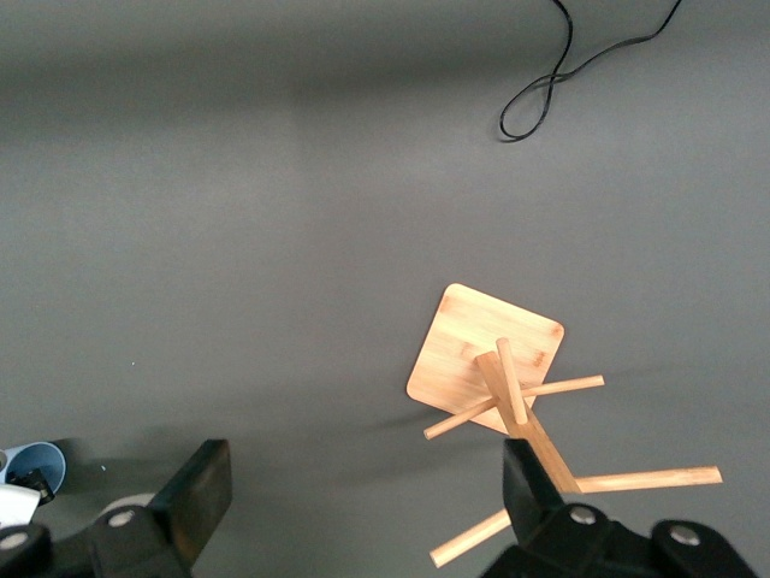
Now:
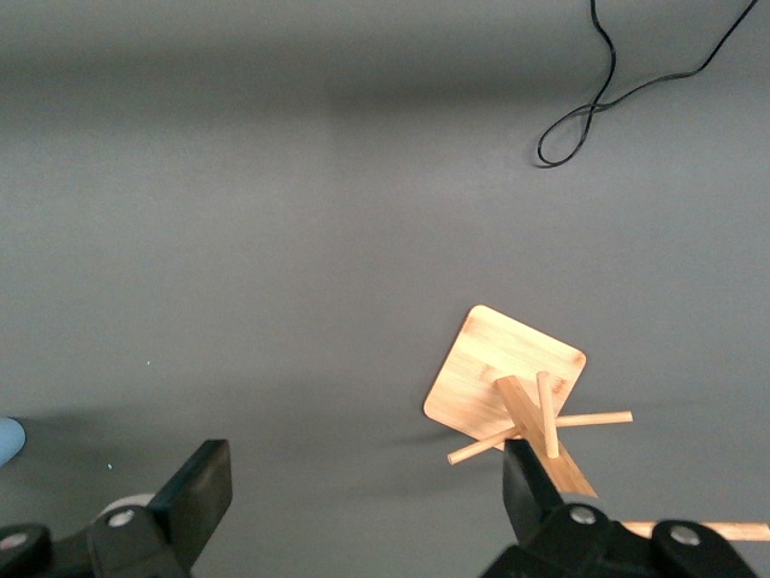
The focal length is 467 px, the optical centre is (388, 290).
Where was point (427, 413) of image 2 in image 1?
[410, 394]
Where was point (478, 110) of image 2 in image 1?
[439, 89]
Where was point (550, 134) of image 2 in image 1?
[512, 108]
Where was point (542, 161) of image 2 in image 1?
[506, 136]
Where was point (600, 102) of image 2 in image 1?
[560, 72]
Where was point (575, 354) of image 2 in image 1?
[553, 326]
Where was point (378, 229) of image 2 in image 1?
[348, 215]
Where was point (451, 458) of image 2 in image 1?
[428, 433]
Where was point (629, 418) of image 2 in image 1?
[601, 382]
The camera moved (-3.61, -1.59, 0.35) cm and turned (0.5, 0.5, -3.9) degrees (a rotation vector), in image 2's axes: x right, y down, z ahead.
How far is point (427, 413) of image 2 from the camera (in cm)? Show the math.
Same point in image 1: (410, 394)
Lens distortion: small
Without the rotation = (410, 394) rotated by (-0.5, -0.5, 3.9) degrees = (399, 399)
Disparity in x = 399 − 427 = -28 px
Pixels from centre = 399 − 388 = 11 px
Depth = (focal length × move right − pixels from centre × move ahead) ÷ disparity = (467 × (-3.61) − 11 × 0.35) ÷ (-28) = (-1685.87 − 3.85) ÷ (-28) = -1689.72 ÷ (-28) = 60.3 cm
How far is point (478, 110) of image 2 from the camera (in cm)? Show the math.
Same point in image 1: (439, 89)
Lens distortion: small
Without the rotation = (439, 89) rotated by (-0.5, -0.5, 3.9) degrees = (448, 98)
Disparity in x = 448 − 478 = -30 px
Pixels from centre = 448 − 388 = 60 px
Depth = (focal length × move right − pixels from centre × move ahead) ÷ disparity = (467 × (-3.61) − 60 × 0.35) ÷ (-30) = (-1685.87 − 21) ÷ (-30) = -1706.87 ÷ (-30) = 56.9 cm
